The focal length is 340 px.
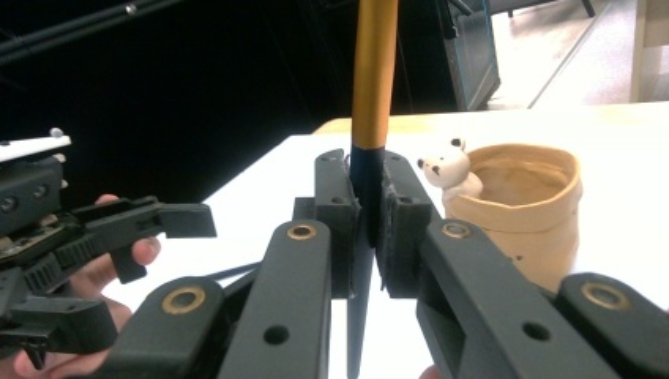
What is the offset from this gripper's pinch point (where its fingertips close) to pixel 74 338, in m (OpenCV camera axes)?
(-0.111, 0.052, 0.021)

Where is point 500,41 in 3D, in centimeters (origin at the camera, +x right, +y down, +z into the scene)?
(141.8, -125.1, 289.6)

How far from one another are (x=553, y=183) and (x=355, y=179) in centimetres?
18.2

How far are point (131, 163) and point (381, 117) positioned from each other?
1.175 meters

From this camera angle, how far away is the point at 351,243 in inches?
3.33

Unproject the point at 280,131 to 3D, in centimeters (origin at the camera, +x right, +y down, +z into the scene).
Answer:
(-22.7, -24.1, 144.5)

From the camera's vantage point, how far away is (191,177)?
119.2 cm

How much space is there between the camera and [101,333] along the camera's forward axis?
0.451ft

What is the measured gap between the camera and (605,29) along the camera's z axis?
7.462 feet

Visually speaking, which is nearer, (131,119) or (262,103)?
(131,119)

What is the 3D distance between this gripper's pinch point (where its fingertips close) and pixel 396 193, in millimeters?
30

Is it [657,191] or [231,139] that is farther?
[231,139]

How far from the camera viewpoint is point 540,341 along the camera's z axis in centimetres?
4.6

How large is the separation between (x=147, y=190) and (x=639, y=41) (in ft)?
5.650

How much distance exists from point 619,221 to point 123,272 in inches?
13.60

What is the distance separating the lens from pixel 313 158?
52.9 cm

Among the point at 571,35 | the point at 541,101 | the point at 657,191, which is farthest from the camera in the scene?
the point at 571,35

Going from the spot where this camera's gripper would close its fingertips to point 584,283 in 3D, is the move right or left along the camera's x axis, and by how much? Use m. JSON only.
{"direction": "right", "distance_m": 0.036}

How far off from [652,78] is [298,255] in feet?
6.131

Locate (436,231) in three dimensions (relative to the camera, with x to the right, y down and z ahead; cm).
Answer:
(2.2, 0.9, 7.5)

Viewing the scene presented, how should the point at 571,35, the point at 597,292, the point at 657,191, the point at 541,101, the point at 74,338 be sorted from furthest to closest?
the point at 571,35 → the point at 541,101 → the point at 657,191 → the point at 74,338 → the point at 597,292

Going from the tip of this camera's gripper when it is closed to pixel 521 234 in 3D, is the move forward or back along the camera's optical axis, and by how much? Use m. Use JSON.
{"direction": "forward", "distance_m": 0.077}

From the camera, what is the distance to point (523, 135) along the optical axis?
377 mm

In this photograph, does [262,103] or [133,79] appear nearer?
[133,79]

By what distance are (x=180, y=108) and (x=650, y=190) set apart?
3.950ft

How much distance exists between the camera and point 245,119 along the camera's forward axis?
4.350 feet

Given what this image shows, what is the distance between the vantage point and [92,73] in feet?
3.196
